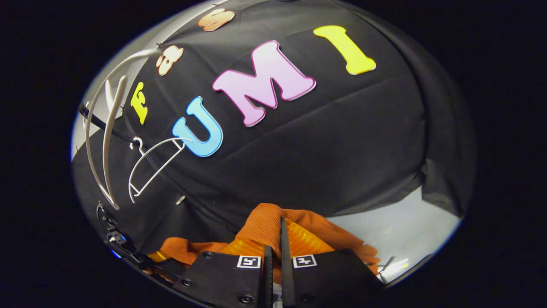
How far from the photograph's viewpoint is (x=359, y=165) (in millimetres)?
605

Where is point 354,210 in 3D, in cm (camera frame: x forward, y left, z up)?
(82.4, -60.3, -44.7)

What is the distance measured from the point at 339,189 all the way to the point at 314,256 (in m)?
0.759

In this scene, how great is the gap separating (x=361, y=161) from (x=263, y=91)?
58.5 centimetres

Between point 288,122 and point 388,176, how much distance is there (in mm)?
730

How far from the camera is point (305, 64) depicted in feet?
1.280

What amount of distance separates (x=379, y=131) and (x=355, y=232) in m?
0.786

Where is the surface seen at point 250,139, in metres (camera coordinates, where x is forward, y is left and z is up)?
(0.607, 0.106, 0.093)

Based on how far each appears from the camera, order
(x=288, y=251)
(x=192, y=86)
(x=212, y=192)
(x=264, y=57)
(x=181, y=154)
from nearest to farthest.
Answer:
1. (x=288, y=251)
2. (x=264, y=57)
3. (x=192, y=86)
4. (x=181, y=154)
5. (x=212, y=192)

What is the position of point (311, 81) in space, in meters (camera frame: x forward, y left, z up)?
(0.427, -0.141, 0.320)

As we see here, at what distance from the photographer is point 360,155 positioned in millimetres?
571

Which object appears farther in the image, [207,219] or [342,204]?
[207,219]

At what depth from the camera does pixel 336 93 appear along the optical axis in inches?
17.17

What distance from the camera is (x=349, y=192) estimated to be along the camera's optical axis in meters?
0.721

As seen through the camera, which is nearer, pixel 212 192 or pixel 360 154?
pixel 360 154

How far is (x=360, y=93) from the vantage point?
41.2 centimetres

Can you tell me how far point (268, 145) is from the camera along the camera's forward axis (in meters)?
0.613

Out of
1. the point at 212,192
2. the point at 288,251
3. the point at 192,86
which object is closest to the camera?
the point at 288,251

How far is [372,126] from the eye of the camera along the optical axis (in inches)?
18.97

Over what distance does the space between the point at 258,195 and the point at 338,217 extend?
0.679 meters

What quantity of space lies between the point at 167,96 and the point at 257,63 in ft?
1.796

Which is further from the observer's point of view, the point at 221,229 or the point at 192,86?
the point at 221,229

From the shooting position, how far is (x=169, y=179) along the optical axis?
2.814ft
